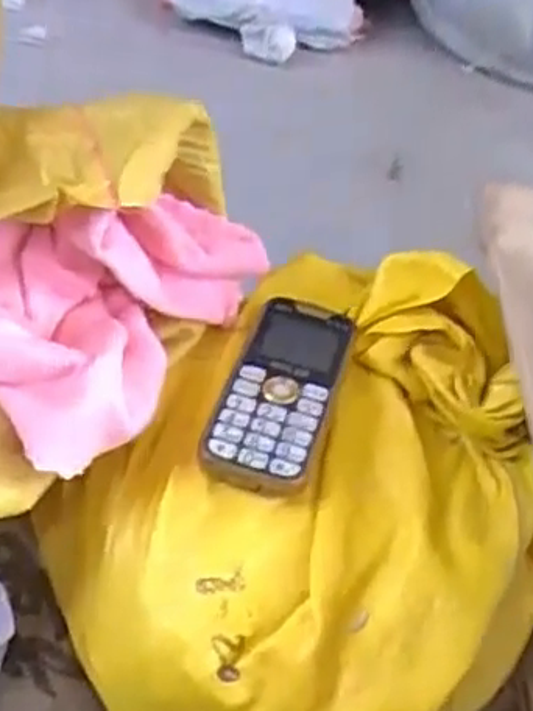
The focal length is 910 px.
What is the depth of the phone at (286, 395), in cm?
50.2
